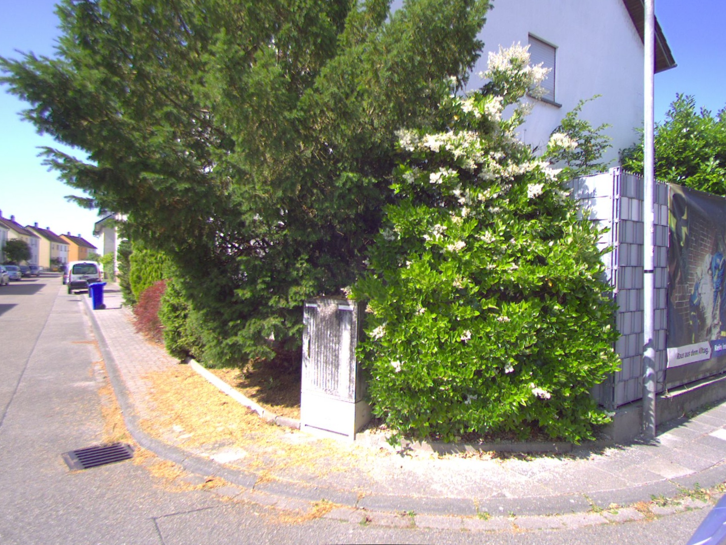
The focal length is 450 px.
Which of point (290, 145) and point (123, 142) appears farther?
point (123, 142)

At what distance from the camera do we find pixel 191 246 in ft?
16.0

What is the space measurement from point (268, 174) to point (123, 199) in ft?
4.81

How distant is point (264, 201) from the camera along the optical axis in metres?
3.56

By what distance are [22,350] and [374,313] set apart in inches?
317

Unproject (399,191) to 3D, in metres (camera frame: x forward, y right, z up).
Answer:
(4.18, 0.34, 0.73)

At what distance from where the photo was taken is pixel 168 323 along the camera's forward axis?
7185 millimetres

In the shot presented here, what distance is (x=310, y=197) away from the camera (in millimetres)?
3873

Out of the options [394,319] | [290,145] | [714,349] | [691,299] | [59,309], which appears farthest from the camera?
[59,309]

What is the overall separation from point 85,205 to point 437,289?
11.6 ft

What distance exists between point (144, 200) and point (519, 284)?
3382 mm

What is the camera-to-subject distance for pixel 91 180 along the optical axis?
3878 mm

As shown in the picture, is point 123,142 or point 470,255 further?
point 123,142

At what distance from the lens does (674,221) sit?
443cm

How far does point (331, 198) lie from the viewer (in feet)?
12.0

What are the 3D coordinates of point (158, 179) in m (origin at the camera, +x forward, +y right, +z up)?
(3.73, -1.67, 0.73)

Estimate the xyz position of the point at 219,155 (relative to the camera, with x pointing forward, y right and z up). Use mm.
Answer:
(3498, -1099, 865)

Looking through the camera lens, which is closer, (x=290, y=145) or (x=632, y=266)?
(x=290, y=145)

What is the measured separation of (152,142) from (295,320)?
2.07m

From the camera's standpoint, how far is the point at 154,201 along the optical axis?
13.7 ft

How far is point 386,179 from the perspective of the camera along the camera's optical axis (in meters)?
4.16

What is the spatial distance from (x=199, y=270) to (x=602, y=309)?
3.87 m

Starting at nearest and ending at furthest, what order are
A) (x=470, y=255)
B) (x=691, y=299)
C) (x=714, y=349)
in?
(x=470, y=255) < (x=691, y=299) < (x=714, y=349)
